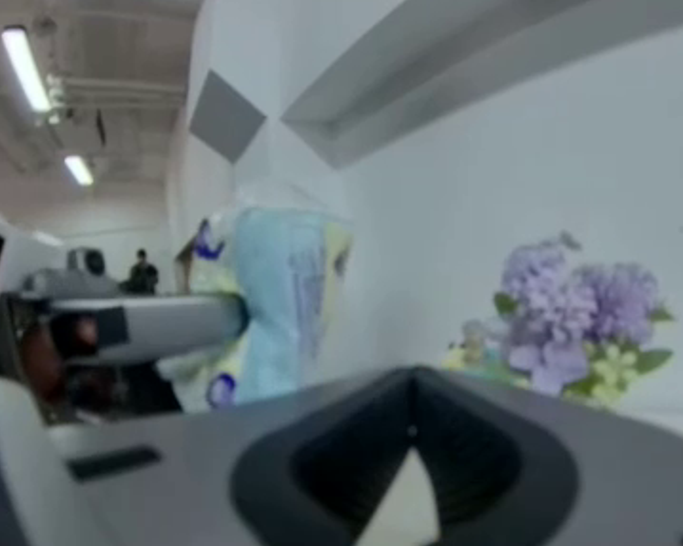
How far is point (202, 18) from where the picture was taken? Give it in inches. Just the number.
31
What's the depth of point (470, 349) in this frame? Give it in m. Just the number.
0.36
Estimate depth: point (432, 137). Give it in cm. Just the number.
52
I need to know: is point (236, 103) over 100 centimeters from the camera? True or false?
False
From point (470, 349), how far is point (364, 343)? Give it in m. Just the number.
0.51
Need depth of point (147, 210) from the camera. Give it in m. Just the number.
5.44
